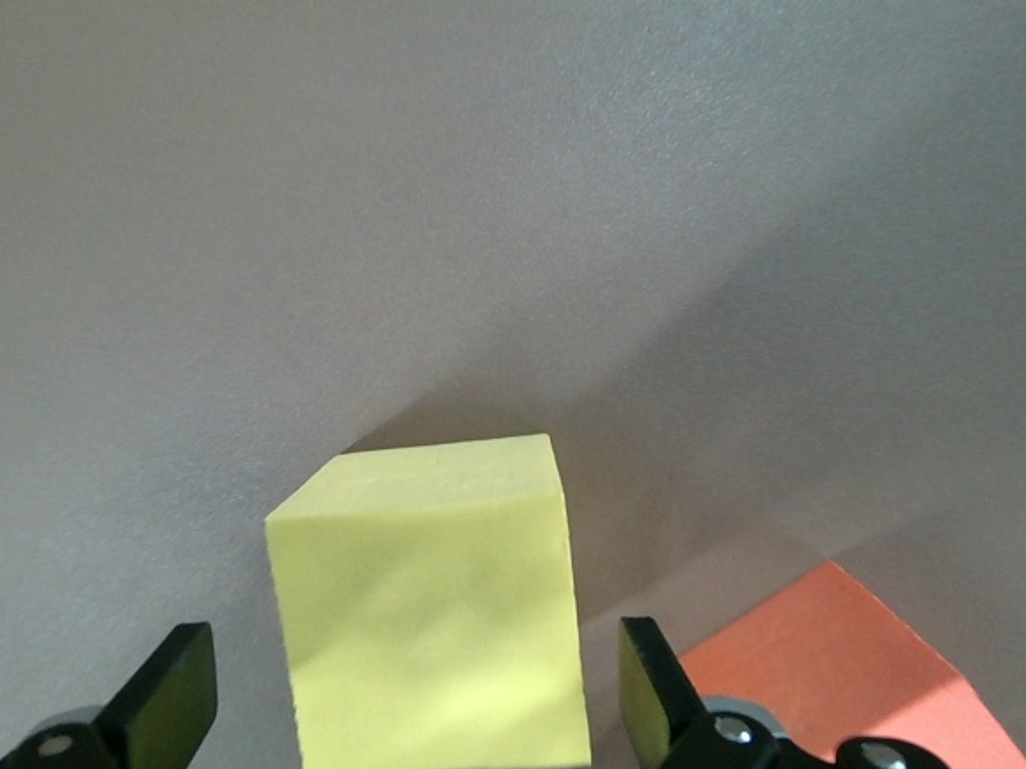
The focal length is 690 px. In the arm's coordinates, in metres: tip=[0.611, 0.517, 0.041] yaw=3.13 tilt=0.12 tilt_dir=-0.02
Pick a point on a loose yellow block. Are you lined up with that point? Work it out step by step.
Loose yellow block: pixel (432, 602)
Going straight down, the gripper lands at: (416, 633)
Error right in the image ≈ 0.008 m
Error up in the image ≈ 0.018 m
Image right, in the arm's axes = (cos(yaw), sin(yaw)) = (cos(3.13), sin(3.13)) = (-1.000, 0.012)
Image up, in the arm's axes = (-sin(yaw), cos(yaw)) = (-0.012, -1.000)
Move = error right · image right + error up · image up = 0.008 · (-1.000, 0.012) + 0.018 · (-0.012, -1.000) = (-0.008, -0.018) m
Goal = tip + move = (0.611, 0.517) + (-0.008, -0.018) = (0.603, 0.499) m
Length of the move = √((-0.008)² + (-0.018)²) = 0.01970 m
Lined up (within 0.02 m)? 0.01970 < 0.02, so yes
